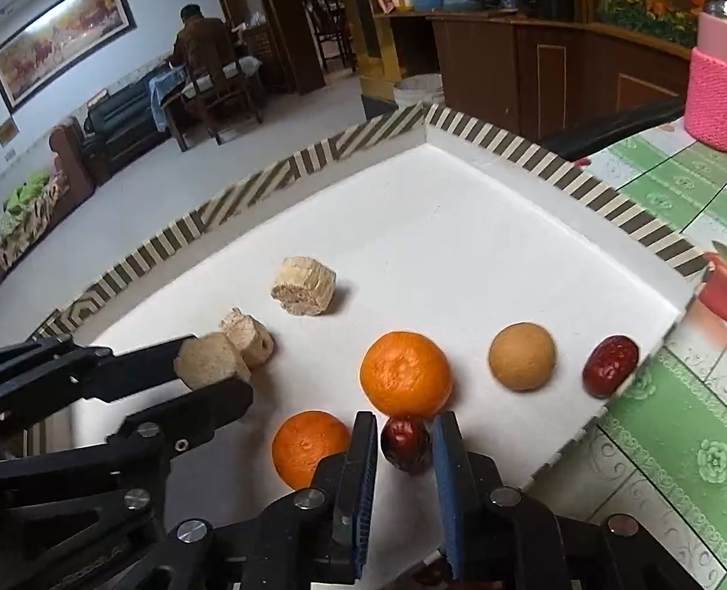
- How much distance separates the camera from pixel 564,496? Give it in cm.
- around 11.6 cm
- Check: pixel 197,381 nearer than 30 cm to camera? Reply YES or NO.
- YES
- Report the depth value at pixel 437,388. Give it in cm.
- around 13.0 cm
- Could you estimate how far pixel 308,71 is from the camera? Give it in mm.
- around 3156 mm
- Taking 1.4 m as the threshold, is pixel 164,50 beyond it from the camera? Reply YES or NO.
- YES
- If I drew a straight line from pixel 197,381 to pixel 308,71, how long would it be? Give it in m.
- around 3.730 m
